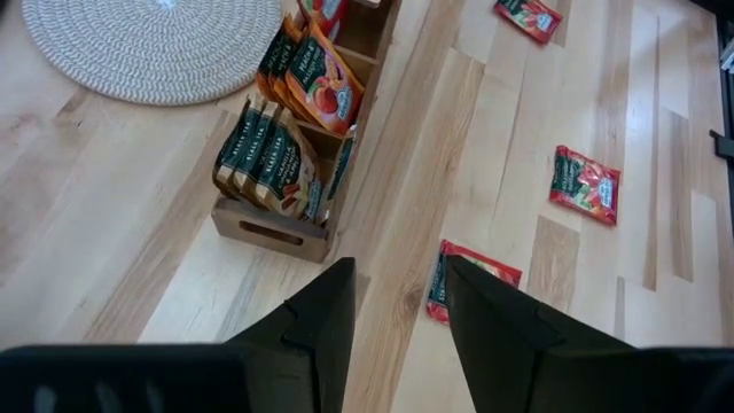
Input: Give me the range from the camera to the spot at column 614, row 283. I need it in inches. Just the number.
Output: 13.5
Input: Camera-wise, the spot at column 371, row 339 or the spot at column 273, row 228, which is closer?
Output: spot at column 273, row 228
Input: Does the spot at column 491, row 308 appear closer to the camera than the spot at column 522, row 209 in this picture?
Output: yes
Input: Report the depth value at the spot at column 478, row 197. I need it in inches. Just the number.
Output: 13.3
Input: Distance, the spot at column 273, row 228 to the spot at column 371, row 339, in inches? Just the number.
Output: 4.4
